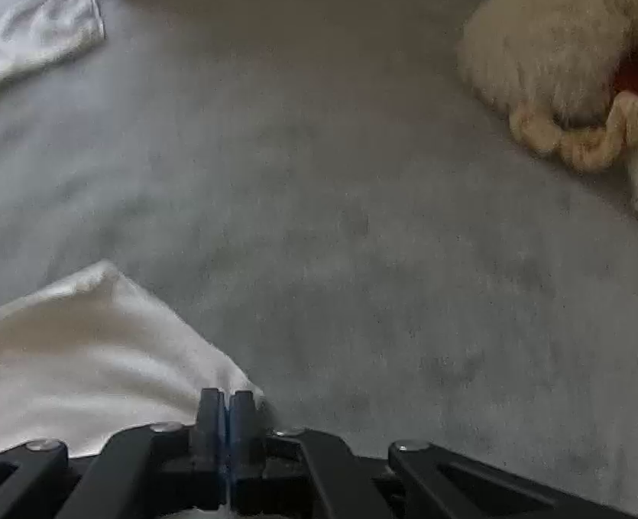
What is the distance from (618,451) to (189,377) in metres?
0.141

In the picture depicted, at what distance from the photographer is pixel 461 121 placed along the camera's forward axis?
0.243m

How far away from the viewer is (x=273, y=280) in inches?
7.88

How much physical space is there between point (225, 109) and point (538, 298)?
0.540 feet

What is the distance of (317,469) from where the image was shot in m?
0.085

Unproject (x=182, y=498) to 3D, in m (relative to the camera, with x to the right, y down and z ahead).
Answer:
(-0.023, 0.043, 0.094)

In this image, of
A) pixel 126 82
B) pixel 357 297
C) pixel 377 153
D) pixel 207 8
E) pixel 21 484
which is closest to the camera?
pixel 21 484

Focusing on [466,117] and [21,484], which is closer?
[21,484]

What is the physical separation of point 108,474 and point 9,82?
0.315 meters

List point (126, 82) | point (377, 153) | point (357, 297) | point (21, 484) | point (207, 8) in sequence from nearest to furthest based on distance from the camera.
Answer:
point (21, 484)
point (357, 297)
point (377, 153)
point (126, 82)
point (207, 8)

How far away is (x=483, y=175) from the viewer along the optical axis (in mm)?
223

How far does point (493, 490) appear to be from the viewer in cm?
7.8

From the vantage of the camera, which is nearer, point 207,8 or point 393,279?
point 393,279

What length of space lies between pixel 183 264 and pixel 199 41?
16.0cm

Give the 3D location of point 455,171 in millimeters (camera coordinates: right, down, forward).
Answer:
(56, -35, 225)

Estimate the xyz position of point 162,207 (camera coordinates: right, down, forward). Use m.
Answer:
(-0.064, -0.021, 0.226)

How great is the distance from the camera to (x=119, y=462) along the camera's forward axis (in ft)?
0.274

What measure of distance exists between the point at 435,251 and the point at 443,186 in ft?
0.107

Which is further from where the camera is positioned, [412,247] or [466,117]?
[466,117]

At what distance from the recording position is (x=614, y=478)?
147 millimetres

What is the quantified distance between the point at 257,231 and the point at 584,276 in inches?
4.89

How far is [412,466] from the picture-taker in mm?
85

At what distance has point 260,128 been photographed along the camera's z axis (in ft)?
0.823
